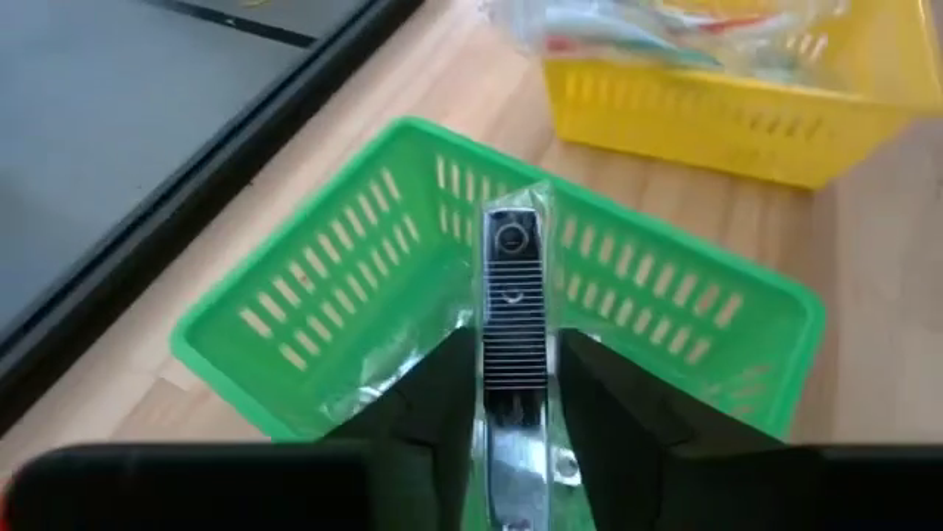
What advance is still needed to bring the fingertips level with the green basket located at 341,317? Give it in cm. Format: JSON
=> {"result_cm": 7.0}
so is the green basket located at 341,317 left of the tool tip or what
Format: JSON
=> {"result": true}
